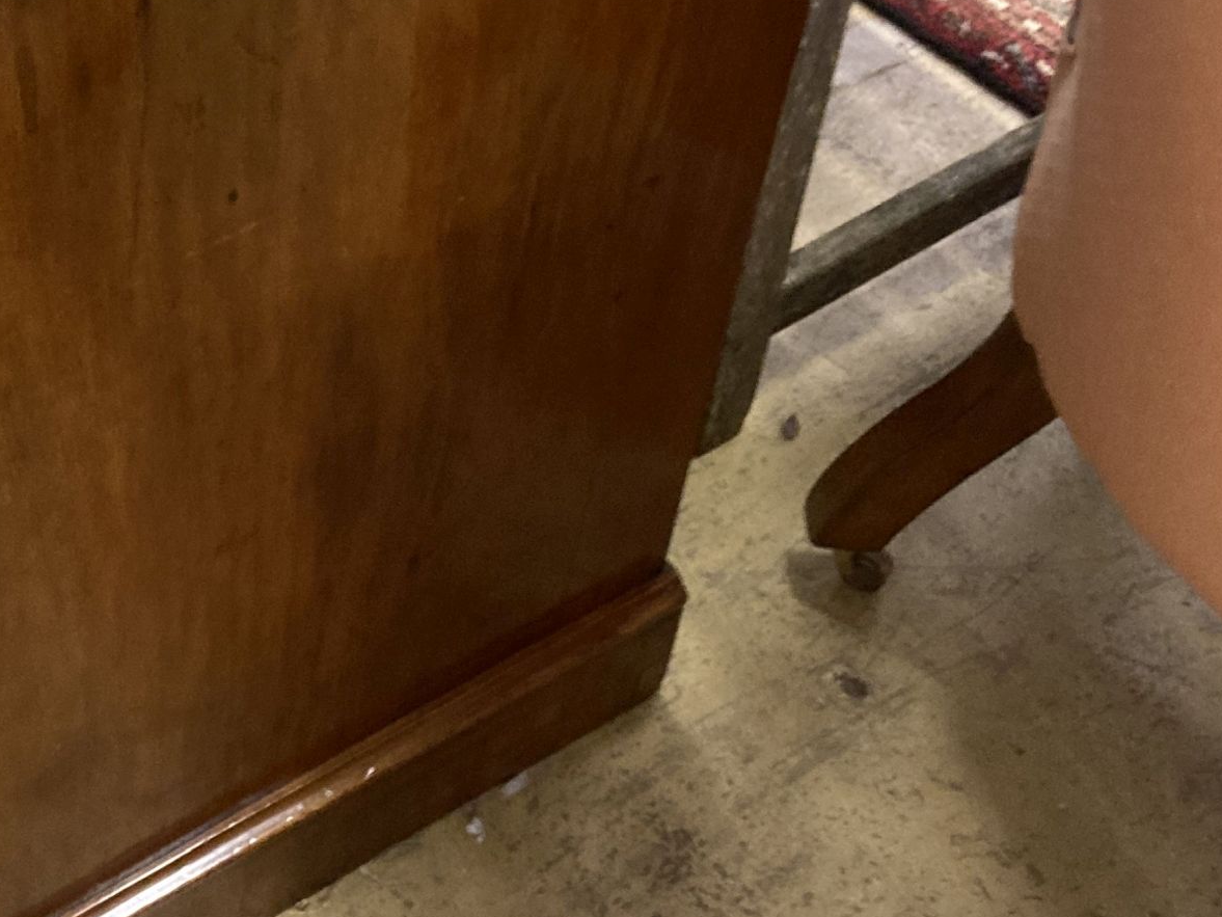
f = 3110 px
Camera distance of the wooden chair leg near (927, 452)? 183.4 centimeters
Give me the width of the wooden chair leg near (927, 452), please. 5.9 centimeters
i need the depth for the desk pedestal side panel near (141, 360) 143.2 centimeters
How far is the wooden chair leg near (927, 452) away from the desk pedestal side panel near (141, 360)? 60.9 centimeters
